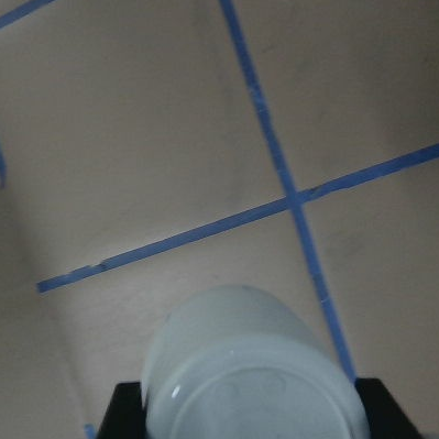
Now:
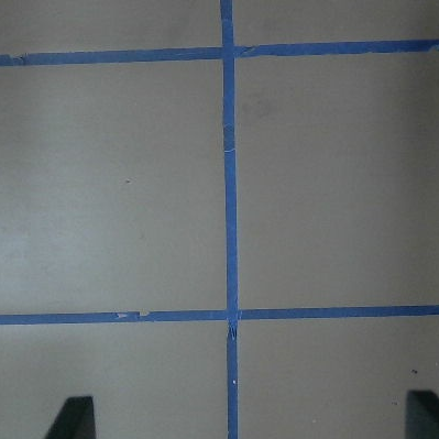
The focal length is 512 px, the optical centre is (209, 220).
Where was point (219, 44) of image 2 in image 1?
[282, 195]
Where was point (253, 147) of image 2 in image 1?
[353, 290]
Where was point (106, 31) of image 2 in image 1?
[169, 217]
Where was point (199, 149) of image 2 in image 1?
[294, 306]
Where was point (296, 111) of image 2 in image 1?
[388, 239]
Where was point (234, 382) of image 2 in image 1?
out of view
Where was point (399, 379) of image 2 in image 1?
out of view
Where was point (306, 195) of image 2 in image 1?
[431, 326]
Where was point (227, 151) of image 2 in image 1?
[325, 301]
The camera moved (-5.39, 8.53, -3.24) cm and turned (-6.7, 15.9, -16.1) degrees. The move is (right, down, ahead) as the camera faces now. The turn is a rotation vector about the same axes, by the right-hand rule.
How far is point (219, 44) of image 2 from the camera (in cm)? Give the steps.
Match in image 1: (282, 195)
Lens distortion: small
With the camera's turn undone = (282, 195) rotated by (6.7, -15.9, 16.1) degrees = (153, 136)
Parallax in y = 136 - 44 = 92 px
Pixels from centre = 136 - 220 = -84 px
Depth = (focal length · move down - pixels from centre · move ahead) / parallax = (512 · 8.53 - (-84) · (-3.24)) / 92 = (4367.36 - 272.16) / 92 = 4095.2 / 92 = 44.5 cm
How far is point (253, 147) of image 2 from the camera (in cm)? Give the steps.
Match in image 1: (353, 290)
Lens distortion: small
With the camera's turn undone = (353, 290) rotated by (6.7, -15.9, 16.1) degrees = (193, 245)
Parallax in y = 245 - 147 = 98 px
Pixels from centre = 245 - 220 = 25 px
Depth = (focal length · move down - pixels from centre · move ahead) / parallax = (512 · 8.53 - 25 · (-3.24)) / 98 = (4367.36 - (-81)) / 98 = 4448.36 / 98 = 45.4 cm
